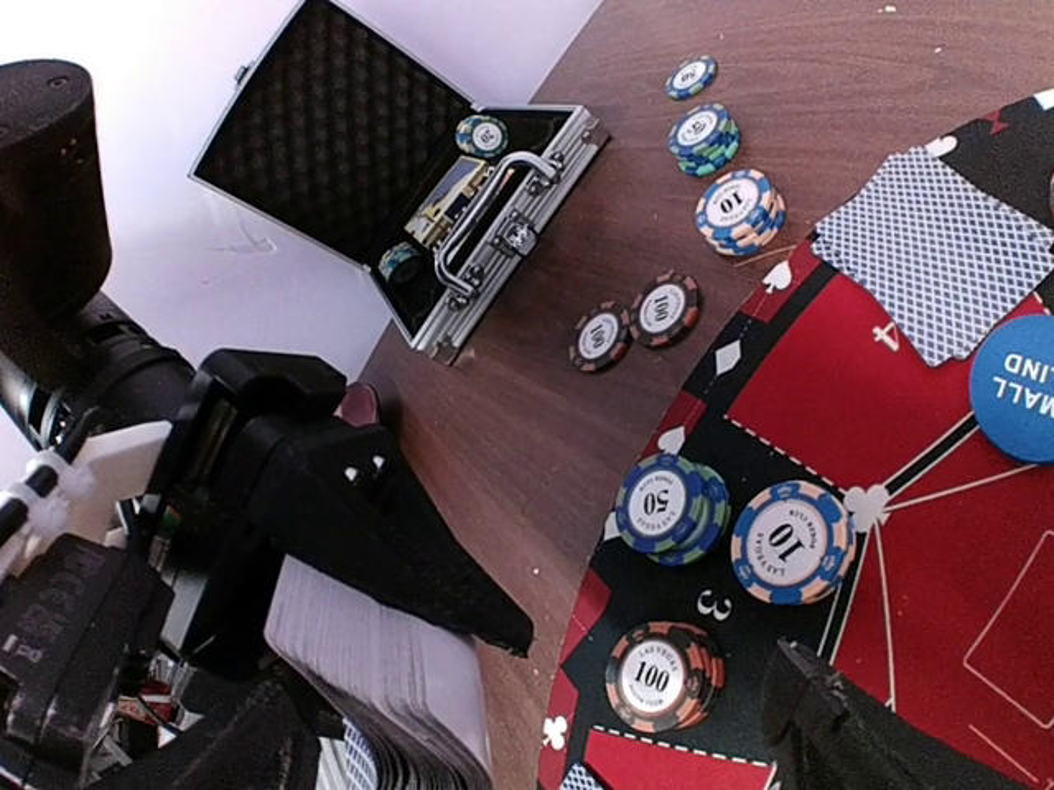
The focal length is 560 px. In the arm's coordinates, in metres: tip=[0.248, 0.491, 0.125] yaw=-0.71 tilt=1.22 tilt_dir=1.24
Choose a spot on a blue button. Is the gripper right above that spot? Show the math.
Blue button: pixel (1012, 377)
Going straight down, the gripper lands at: (775, 696)
Offset right in the picture ≈ 0.106 m
Offset up in the picture ≈ 0.069 m
Picture right, in the arm's axes = (cos(yaw), sin(yaw)) = (cos(-0.71), sin(-0.71)) = (0.758, -0.652)
Picture up, in the arm's axes = (-sin(yaw), cos(yaw)) = (0.652, 0.758)
Move = offset right · picture right + offset up · picture up = 0.106 · (0.758, -0.652) + 0.069 · (0.652, 0.758) = (0.125, -0.017) m
New position = tip + move = (0.248, 0.491) + (0.125, -0.017) = (0.373, 0.474) m
Length of the move = √(0.125² + (-0.017)²) = 0.126 m
Lined up (within 0.02 m)? 0.126 ≥ 0.02, so no
